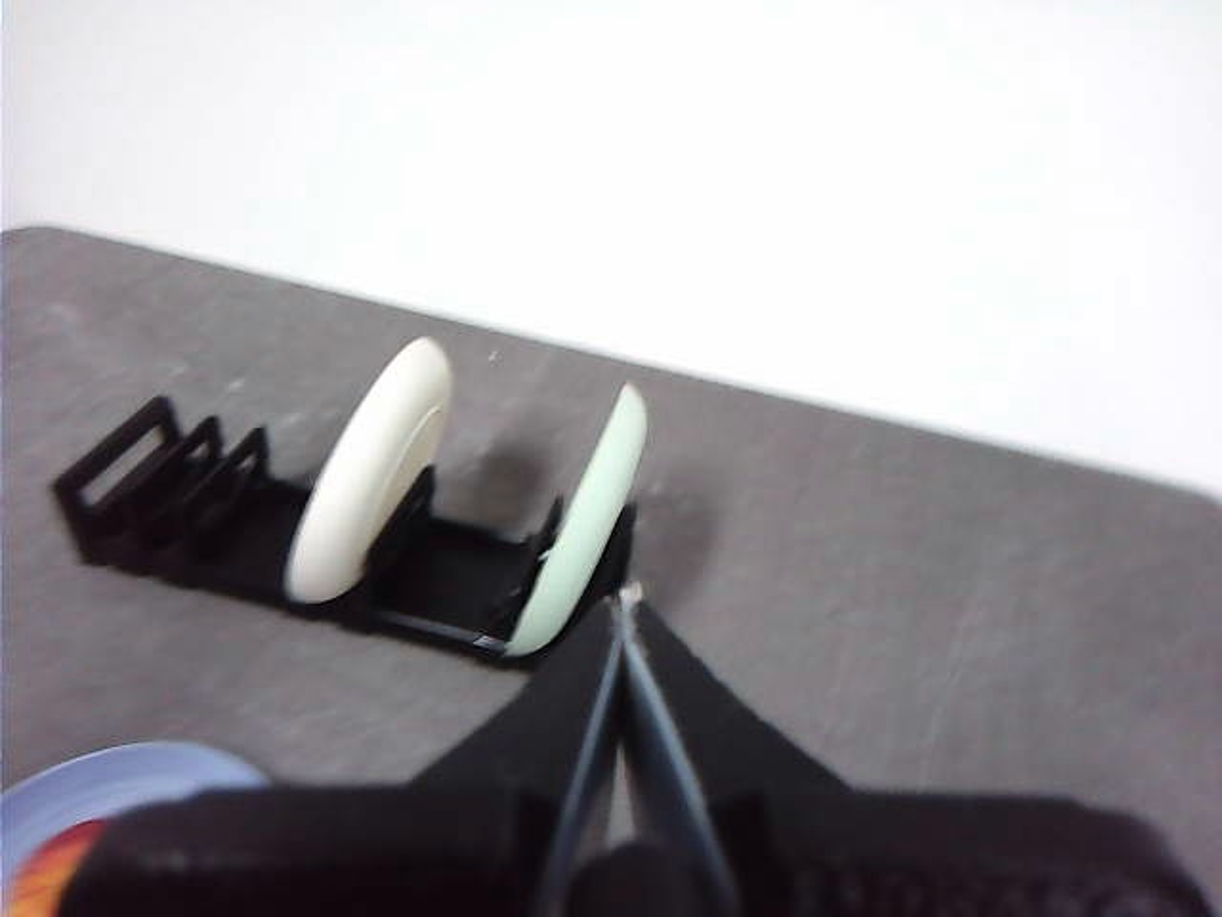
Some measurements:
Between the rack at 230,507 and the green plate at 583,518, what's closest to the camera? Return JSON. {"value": "green plate"}
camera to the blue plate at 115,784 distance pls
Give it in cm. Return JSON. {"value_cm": 51.6}
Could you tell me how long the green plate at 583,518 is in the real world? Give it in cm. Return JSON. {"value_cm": 17.3}
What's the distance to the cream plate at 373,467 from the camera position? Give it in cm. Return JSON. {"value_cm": 51.8}
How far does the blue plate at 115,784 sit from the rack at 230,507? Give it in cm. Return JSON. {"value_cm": 21.8}
